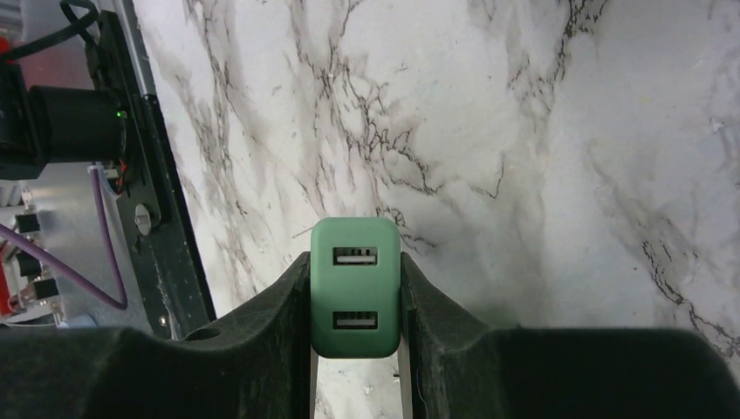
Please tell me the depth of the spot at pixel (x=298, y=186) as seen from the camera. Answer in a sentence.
Looking through the camera, the spot at pixel (x=298, y=186) is about 0.220m away.
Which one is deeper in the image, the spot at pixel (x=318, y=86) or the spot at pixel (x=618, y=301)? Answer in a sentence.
Between the spot at pixel (x=618, y=301) and the spot at pixel (x=318, y=86), the more distant from the lens is the spot at pixel (x=318, y=86).
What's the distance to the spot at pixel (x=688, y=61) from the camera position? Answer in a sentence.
The distance between the lens and the spot at pixel (x=688, y=61) is 0.108m.
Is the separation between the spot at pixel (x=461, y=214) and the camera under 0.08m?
no
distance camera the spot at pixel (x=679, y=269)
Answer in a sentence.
Relative to the camera, the spot at pixel (x=679, y=269) sits at a depth of 0.116m.
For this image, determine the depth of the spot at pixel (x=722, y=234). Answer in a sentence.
The camera sees the spot at pixel (x=722, y=234) at a depth of 0.109m.
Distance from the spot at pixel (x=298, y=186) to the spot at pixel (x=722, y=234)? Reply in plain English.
Straight-line distance, the spot at pixel (x=722, y=234) to the spot at pixel (x=298, y=186): 0.183m.
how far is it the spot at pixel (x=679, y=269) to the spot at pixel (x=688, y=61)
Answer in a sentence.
The real-world distance between the spot at pixel (x=679, y=269) and the spot at pixel (x=688, y=61) is approximately 0.062m.
